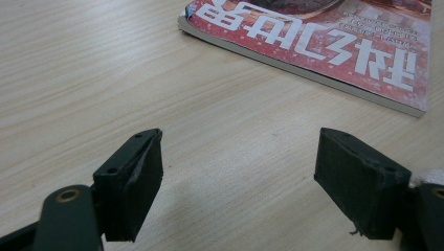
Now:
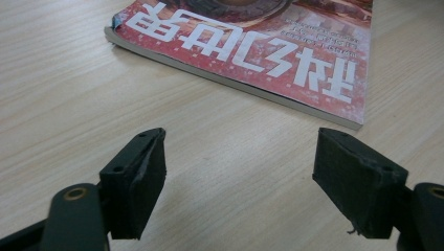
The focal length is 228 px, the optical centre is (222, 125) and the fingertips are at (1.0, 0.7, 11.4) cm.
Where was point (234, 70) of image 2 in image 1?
[297, 58]
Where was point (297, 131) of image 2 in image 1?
[359, 115]
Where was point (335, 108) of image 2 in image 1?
[397, 95]
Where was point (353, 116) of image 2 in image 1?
[415, 103]
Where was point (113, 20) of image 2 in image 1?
[186, 10]
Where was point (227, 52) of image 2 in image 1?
[289, 41]
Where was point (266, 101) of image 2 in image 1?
[327, 87]
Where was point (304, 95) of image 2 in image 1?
[365, 82]
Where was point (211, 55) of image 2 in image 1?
[274, 44]
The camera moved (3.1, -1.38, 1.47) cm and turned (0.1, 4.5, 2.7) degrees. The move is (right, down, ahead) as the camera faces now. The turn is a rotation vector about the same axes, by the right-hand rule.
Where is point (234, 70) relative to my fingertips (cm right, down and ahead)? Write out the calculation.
Same point in image 1: (297, 58)
Lens distortion: small
Without the rotation = (297, 58) rotated by (-0.1, -4.5, -2.7) degrees = (274, 57)
Disparity in x = 274 - 234 = 40 px
Pixels from centre = 274 - 222 = 52 px
Depth = (focal length * move right - pixels from centre * move ahead) / disparity = (228 * 3.1 - 52 * 1.47) / 40 = (706.8 - 76.44) / 40 = 630.36 / 40 = 15.8 cm
Right of the camera = (x - centre x) * depth / focal length = (234 - 222) * 15.8 / 228 = 0.8 cm
Down from the camera = (y - centre y) * depth / focal length = (70 - 125) * 15.8 / 228 = -3.8 cm
Offset = (right, down, depth) - fingertips = (0.8, -3.8, 15.8) - (1.0, 0.7, 11.4) = (-0.2, -4.5, 4.4) cm
Between the fingers? no
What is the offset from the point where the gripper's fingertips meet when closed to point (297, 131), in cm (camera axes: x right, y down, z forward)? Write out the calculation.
Same point in image 1: (359, 115)
Lens distortion: small
Without the rotation = (359, 115) rotated by (-0.1, -4.5, -2.7) degrees = (335, 110)
Disparity in x = 335 - 297 = 38 px
Pixels from centre = 335 - 222 = 113 px
Depth = (focal length * move right - pixels from centre * move ahead) / disparity = (228 * 3.1 - 113 * 1.47) / 38 = (706.8 - 166.11) / 38 = 540.69 / 38 = 14.2 cm
Right of the camera = (x - centre x) * depth / focal length = (297 - 222) * 14.2 / 228 = 4.7 cm
Down from the camera = (y - centre y) * depth / focal length = (131 - 125) * 14.2 / 228 = 0.4 cm
Offset = (right, down, depth) - fingertips = (4.7, 0.4, 14.2) - (1.0, 0.7, 11.4) = (3.7, -0.3, 2.8) cm
Between the fingers? no
